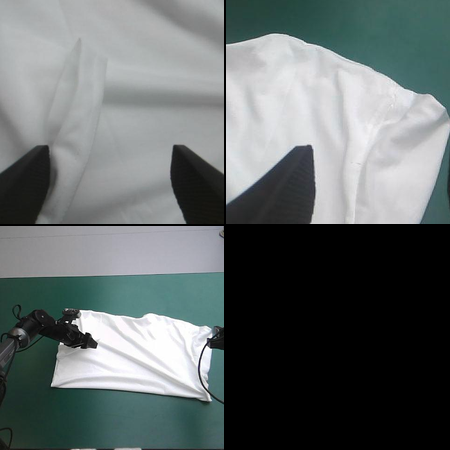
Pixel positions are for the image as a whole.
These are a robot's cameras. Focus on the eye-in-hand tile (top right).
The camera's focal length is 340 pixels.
gap fingertips the cover at pixel [313, 116]:
29.0 cm.
